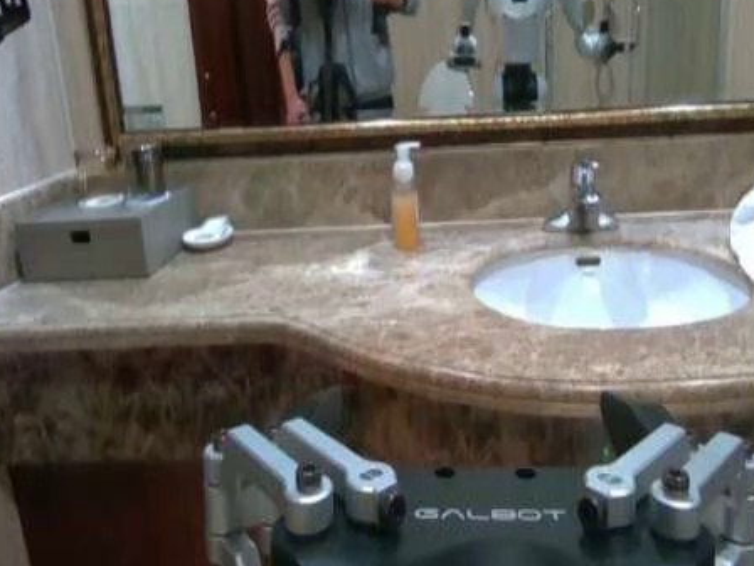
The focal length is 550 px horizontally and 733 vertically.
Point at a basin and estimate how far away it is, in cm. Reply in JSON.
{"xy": [574, 288], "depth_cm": 80.4}
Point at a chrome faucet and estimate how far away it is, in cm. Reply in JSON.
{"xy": [584, 216], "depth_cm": 96.4}
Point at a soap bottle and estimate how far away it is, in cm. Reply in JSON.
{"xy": [406, 192], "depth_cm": 93.6}
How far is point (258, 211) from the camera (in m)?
1.054
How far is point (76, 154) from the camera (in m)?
1.022
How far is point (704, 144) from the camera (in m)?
1.018
